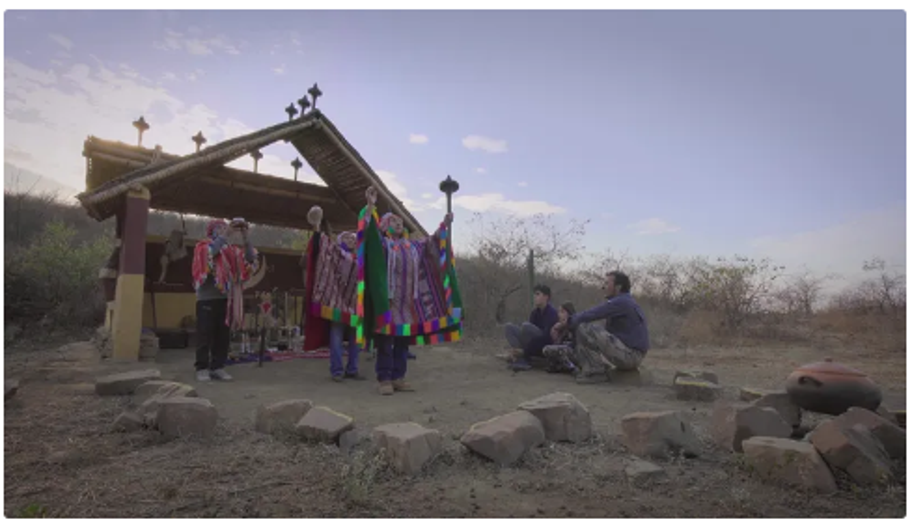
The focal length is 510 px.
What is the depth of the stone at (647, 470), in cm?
255.7
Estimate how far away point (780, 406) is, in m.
3.60
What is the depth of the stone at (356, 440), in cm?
302.1
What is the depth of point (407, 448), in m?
2.65
